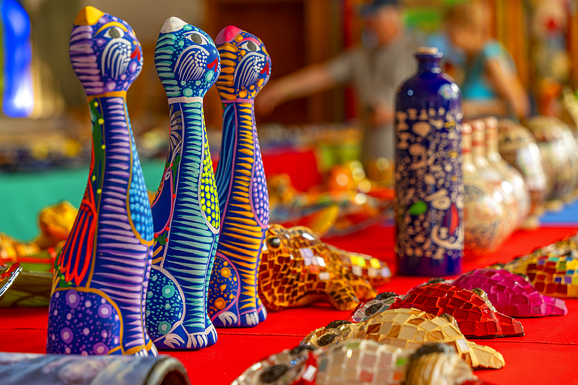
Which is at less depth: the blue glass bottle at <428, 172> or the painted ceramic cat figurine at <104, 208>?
The painted ceramic cat figurine, it seems.
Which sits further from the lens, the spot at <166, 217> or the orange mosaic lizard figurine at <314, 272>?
It's the orange mosaic lizard figurine at <314, 272>.
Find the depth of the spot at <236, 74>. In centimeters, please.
I'd estimate 81.9 centimeters.
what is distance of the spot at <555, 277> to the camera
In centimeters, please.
That's 94.8 centimeters.
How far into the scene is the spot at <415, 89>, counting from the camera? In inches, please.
The spot at <415, 89> sits about 41.7 inches away.
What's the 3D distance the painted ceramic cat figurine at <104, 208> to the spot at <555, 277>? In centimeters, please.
That's roughly 49.7 centimeters.
